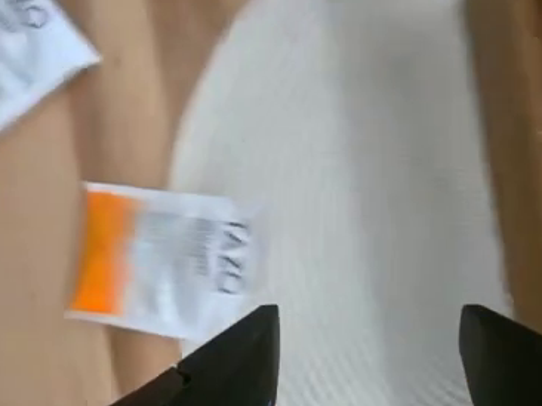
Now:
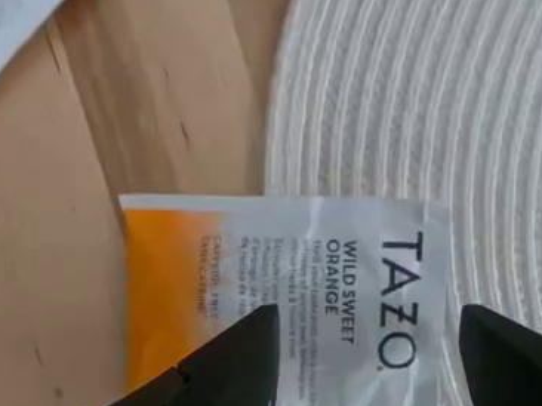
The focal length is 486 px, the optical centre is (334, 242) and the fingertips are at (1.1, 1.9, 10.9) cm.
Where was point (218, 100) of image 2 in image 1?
[148, 137]
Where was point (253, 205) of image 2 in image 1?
[161, 196]
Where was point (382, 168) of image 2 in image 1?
[230, 180]
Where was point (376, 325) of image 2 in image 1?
[218, 266]
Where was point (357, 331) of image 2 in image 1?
[207, 269]
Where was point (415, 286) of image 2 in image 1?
[244, 249]
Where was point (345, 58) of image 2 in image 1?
[220, 124]
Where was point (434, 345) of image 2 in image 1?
[251, 283]
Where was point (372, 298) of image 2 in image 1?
[217, 252]
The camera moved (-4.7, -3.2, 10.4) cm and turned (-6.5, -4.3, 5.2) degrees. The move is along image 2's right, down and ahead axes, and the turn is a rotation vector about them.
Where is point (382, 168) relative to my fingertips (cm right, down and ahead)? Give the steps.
In image 1: (230, 180)
Lens distortion: small
With the camera's turn undone = (230, 180) rotated by (6.5, 4.3, -5.2) degrees = (258, 132)
Disparity in x = 258 - 382 = -124 px
Pixels from centre = 258 - 334 = -76 px
Depth = (focal length · move right - pixels from centre · move ahead) / disparity = (486 · (-4.7) - (-76) · 10.4) / (-124) = (-2284.2 - (-790.4)) / (-124) = -1493.8 / (-124) = 12.0 cm
Right of the camera = (x - centre x) · depth / focal length = (382 - 334) · 12.0 / 486 = 1.2 cm
Down from the camera = (y - centre y) · depth / focal length = (168 - 242) · 12.0 / 486 = -1.8 cm
Offset = (right, down, depth) - fingertips = (1.2, -1.8, 12.0) - (1.1, 1.9, 10.9) = (0.1, -3.7, 1.1) cm
Would the fingertips close on that exact spot? no
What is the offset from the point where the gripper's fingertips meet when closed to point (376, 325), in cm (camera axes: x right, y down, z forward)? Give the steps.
In image 1: (218, 266)
Lens distortion: small
With the camera's turn undone = (218, 266) rotated by (6.5, 4.3, -5.2) degrees = (256, 220)
Disparity in x = 256 - 376 = -120 px
Pixels from centre = 256 - 334 = -78 px
Depth = (focal length · move right - pixels from centre · move ahead) / disparity = (486 · (-4.7) - (-78) · 10.4) / (-120) = (-2284.2 - (-811.2)) / (-120) = -1473 / (-120) = 12.3 cm
Right of the camera = (x - centre x) · depth / focal length = (376 - 334) · 12.3 / 486 = 1.1 cm
Down from the camera = (y - centre y) · depth / focal length = (325 - 242) · 12.3 / 486 = 2.1 cm
Offset = (right, down, depth) - fingertips = (1.1, 2.1, 12.3) - (1.1, 1.9, 10.9) = (0.0, 0.2, 1.4) cm
Would the fingertips close on that exact spot? maybe
